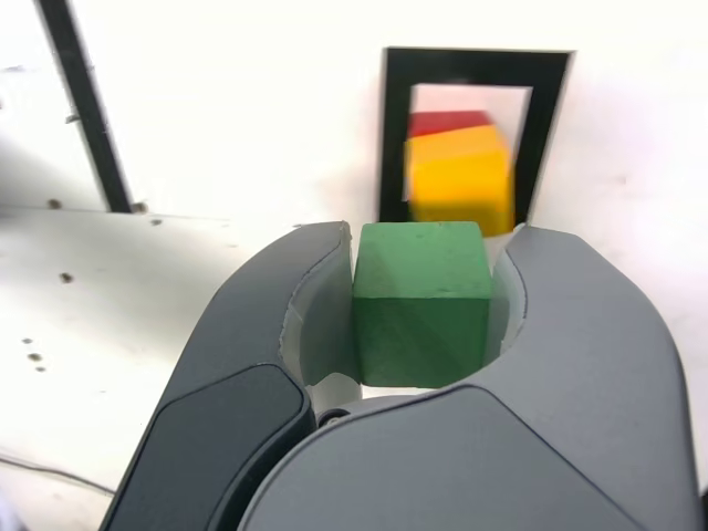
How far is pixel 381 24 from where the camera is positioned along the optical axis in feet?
0.73

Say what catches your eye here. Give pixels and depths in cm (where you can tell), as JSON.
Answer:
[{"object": "green cube", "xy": [420, 302]}, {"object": "yellow cube", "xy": [458, 177], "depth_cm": 18.0}, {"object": "red cube", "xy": [447, 121], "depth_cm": 22.6}]

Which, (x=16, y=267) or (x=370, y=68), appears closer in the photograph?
(x=370, y=68)

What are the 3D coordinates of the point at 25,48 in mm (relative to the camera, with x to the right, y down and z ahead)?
(-188, -126, 248)

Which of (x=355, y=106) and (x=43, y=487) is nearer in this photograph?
(x=355, y=106)

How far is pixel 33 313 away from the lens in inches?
14.46

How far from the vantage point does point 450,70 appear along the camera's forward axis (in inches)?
9.09

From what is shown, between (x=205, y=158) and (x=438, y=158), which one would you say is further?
(x=205, y=158)

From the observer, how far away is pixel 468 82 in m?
0.23

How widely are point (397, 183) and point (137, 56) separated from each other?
0.17m

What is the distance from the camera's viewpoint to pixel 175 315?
351 mm

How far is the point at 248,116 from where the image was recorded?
0.840 ft

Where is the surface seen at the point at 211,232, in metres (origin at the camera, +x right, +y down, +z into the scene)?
(-0.098, -0.023, 0.304)

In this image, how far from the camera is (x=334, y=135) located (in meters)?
0.26

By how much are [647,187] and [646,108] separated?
48 mm

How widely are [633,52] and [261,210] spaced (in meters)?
0.23

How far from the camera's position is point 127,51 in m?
0.24

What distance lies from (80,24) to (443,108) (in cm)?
20.7
